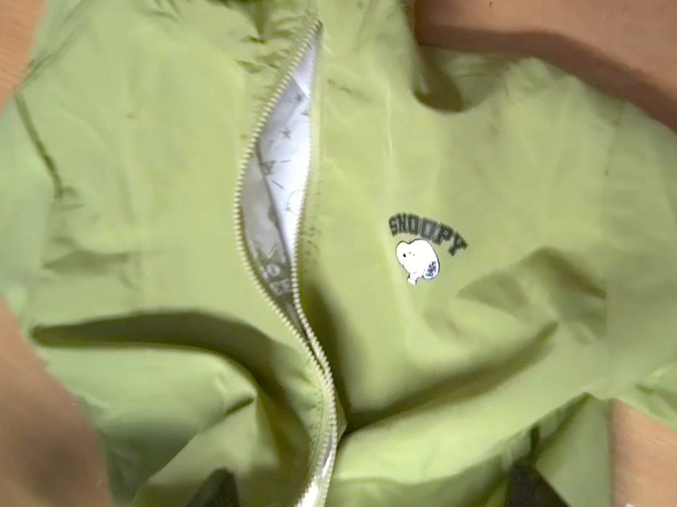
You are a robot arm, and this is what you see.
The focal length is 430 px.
With the zipper teeth near column 304, row 334 as the reference, is the white chest logo near column 416, row 256 to its left or right in the image? Format: JSON
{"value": "right"}
With respect to the white chest logo near column 416, row 256, does the zipper teeth near column 304, row 334 appear down or up in the frame? Format: JSON
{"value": "down"}
